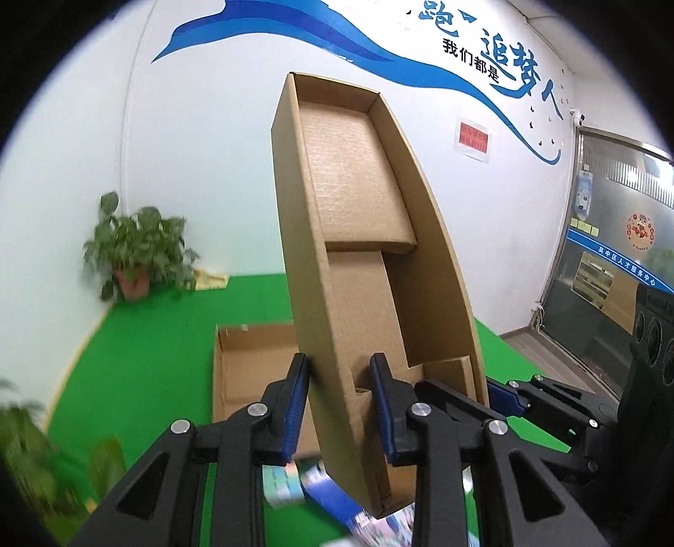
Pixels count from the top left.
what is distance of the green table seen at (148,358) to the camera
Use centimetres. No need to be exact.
roughly 54 cm
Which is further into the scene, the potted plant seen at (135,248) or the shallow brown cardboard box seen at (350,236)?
the potted plant
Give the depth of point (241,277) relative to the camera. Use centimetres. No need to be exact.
roughly 97 cm
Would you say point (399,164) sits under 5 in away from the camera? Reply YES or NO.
NO
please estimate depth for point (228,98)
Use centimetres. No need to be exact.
roughly 67 cm
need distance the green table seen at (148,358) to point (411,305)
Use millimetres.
roughly 687 mm
